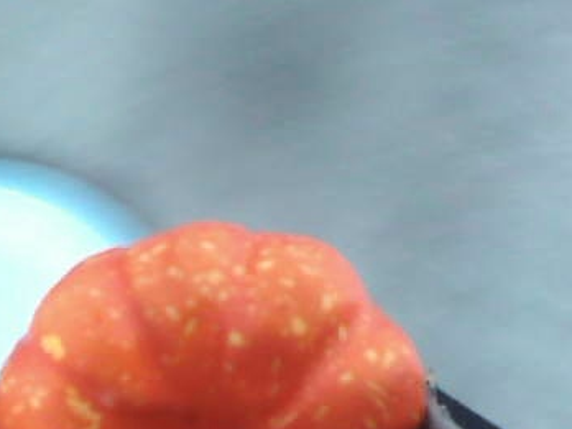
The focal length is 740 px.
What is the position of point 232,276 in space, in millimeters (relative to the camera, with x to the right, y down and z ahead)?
(-8, 9, 112)

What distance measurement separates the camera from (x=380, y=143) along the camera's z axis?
42.7cm

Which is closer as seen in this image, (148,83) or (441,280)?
(148,83)

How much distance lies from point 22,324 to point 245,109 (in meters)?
0.160

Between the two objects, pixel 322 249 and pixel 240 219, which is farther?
pixel 240 219

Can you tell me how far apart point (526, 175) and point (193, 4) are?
0.731 ft

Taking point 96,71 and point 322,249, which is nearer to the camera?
point 322,249

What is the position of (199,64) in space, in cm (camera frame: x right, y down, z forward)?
(-4.5, -7.8, 38.7)

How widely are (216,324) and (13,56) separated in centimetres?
28.4

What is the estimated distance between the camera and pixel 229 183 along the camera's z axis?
0.387 meters

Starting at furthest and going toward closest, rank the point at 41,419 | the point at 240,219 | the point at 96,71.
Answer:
1. the point at 240,219
2. the point at 96,71
3. the point at 41,419

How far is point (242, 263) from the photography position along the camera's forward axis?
11.5 cm

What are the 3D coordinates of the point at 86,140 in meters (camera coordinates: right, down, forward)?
(-0.098, -0.037, 0.358)

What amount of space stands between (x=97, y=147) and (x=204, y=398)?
273 mm

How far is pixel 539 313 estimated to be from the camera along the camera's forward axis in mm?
461

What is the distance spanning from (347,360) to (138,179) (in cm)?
27.3

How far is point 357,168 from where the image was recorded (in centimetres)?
41.9

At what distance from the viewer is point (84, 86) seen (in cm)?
36.1

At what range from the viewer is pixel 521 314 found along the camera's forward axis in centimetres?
45.5

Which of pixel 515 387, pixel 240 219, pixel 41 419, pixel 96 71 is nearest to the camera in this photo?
pixel 41 419

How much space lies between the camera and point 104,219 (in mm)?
337

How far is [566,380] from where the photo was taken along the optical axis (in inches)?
18.28

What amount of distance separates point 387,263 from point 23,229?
0.653 ft
